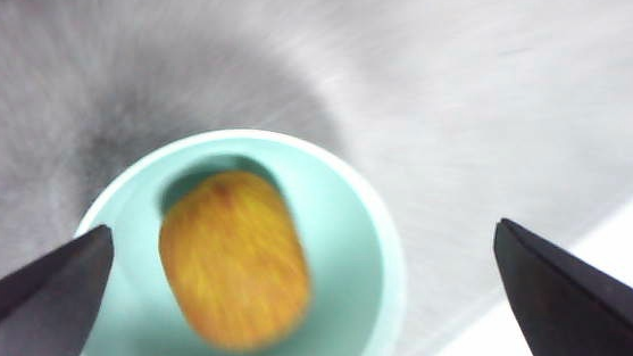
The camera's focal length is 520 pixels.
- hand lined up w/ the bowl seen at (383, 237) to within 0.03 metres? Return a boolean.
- false
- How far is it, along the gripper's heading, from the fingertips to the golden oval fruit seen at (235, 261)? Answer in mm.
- 67 millimetres
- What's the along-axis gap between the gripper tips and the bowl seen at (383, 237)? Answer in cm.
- 7.7 centimetres
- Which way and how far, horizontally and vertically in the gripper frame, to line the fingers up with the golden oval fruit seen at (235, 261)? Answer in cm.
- left: 2.9 centimetres, down: 5.6 centimetres
